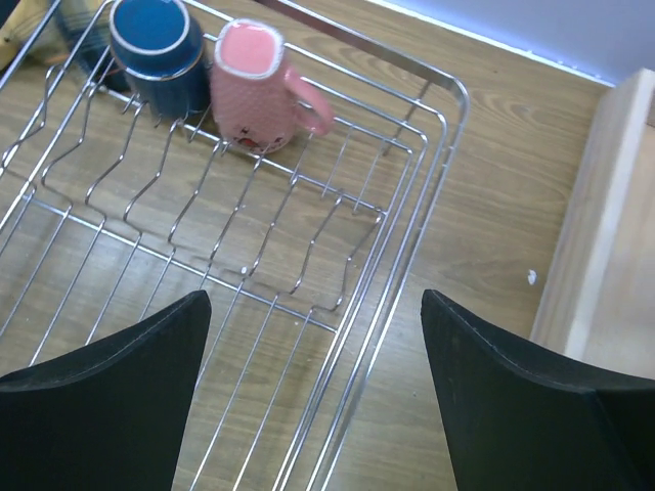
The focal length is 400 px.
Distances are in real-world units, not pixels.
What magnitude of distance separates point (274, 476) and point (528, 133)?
39.7 cm

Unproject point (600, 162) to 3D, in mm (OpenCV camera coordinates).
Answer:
(252, -80, 372)

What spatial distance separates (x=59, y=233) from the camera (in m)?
0.341

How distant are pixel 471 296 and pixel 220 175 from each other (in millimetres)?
255

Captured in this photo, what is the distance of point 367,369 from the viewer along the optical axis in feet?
1.145

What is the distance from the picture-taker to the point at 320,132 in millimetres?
326

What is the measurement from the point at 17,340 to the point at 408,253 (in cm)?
34.0

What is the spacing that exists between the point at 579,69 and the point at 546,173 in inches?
5.13

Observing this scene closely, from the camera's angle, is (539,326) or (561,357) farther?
(539,326)

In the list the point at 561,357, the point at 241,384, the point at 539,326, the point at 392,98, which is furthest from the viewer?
the point at 392,98

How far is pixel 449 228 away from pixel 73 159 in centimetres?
34.6

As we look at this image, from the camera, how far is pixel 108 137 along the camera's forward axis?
1.173 feet

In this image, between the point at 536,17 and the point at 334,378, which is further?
the point at 536,17

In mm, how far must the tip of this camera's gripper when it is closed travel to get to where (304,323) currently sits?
207

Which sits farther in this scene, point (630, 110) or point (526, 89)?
point (526, 89)

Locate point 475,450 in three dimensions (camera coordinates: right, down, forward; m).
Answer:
(0.035, 0.049, 0.097)

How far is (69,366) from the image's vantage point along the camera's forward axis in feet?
0.268

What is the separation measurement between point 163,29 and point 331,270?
22.2 cm

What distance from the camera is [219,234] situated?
0.356 metres

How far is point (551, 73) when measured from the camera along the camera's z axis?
0.414 m

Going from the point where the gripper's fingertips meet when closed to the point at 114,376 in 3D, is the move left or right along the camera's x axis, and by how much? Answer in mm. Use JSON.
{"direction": "left", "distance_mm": 40}

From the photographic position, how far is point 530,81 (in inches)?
16.12

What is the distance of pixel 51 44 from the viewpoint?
0.329 metres

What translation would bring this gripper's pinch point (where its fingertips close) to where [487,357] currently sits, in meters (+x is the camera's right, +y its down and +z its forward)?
(0.040, 0.004, -0.062)

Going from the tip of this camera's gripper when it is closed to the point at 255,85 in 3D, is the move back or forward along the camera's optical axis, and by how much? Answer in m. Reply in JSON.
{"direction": "forward", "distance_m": 0.113}

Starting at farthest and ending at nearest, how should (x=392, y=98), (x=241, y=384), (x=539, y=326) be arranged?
1. (x=392, y=98)
2. (x=539, y=326)
3. (x=241, y=384)

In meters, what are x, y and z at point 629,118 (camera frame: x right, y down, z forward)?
(0.268, -0.116, 0.354)
